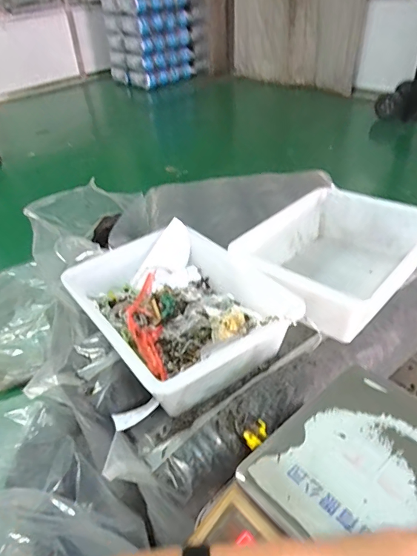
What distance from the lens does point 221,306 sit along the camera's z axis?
0.700 m

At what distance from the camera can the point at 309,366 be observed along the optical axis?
0.680 m

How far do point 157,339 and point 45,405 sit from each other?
55.6cm

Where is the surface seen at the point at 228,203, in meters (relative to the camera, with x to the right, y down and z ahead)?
(0.069, -0.266, 1.501)

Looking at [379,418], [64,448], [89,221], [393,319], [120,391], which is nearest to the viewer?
[379,418]

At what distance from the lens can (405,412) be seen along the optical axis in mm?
477

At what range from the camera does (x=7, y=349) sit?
174.2cm

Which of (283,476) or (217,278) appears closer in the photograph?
(283,476)

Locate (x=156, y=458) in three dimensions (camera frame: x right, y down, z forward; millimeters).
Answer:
(-72, 251, 547)

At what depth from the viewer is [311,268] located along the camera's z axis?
872mm

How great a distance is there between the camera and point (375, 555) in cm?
29.3

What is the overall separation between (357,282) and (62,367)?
0.586 meters

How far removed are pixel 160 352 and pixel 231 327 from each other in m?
0.123

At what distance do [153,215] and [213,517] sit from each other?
4.177 feet

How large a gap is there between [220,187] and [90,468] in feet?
3.493

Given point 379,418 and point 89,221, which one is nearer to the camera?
point 379,418

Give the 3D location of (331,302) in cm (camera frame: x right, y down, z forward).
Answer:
(20.3, 4.2, 68.4)

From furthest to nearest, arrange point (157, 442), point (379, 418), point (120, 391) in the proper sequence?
1. point (120, 391)
2. point (157, 442)
3. point (379, 418)

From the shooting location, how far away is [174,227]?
32.24 inches

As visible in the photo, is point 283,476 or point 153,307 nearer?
point 283,476

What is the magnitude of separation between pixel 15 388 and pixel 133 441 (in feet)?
4.015

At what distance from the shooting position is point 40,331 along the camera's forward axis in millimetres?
1791

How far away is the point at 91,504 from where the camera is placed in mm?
872
